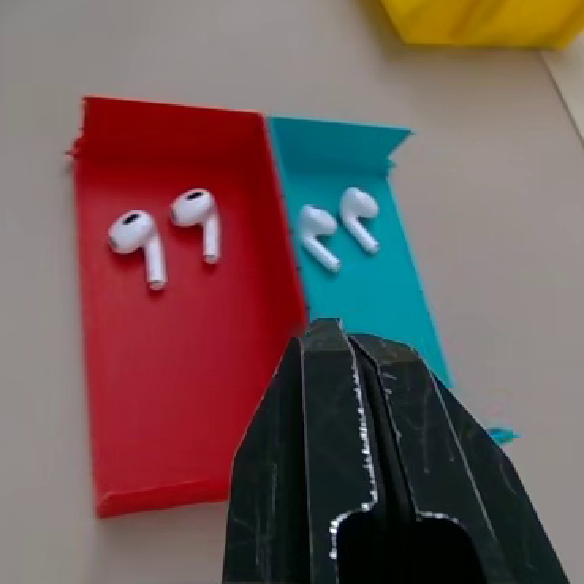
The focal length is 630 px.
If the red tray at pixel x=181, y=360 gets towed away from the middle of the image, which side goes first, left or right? Left
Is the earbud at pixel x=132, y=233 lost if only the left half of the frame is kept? No
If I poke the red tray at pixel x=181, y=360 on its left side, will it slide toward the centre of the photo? Yes
